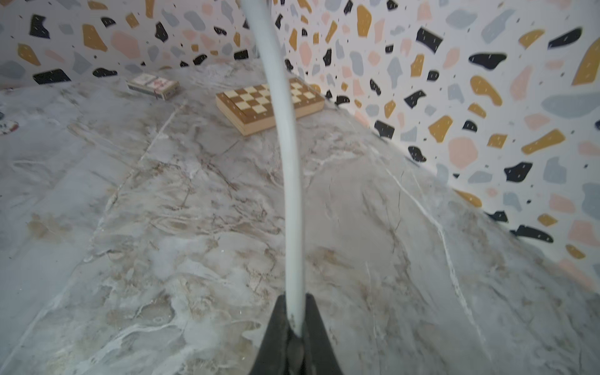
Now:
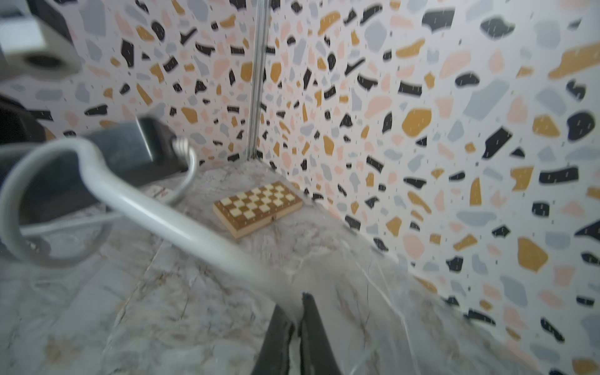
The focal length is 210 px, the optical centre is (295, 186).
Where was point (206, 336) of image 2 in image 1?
[210, 227]
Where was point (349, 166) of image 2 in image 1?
[389, 49]
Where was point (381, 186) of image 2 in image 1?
[432, 73]
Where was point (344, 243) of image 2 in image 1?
[373, 150]
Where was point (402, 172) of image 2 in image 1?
[471, 45]
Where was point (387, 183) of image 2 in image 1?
[442, 68]
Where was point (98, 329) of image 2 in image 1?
[87, 211]
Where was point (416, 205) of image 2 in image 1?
[479, 95]
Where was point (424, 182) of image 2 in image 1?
[502, 57]
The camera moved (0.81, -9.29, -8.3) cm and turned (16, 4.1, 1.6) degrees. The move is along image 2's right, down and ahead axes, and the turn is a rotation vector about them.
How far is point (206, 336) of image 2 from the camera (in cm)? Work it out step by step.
In image 1: (210, 227)
Lens distortion: small, but non-square pixels can throw off triangulation
Estimated depth ≈ 34.5 cm
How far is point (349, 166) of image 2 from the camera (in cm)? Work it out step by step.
In image 1: (389, 49)
Lens distortion: small, but non-square pixels can throw off triangulation
Estimated depth ≈ 63.4 cm
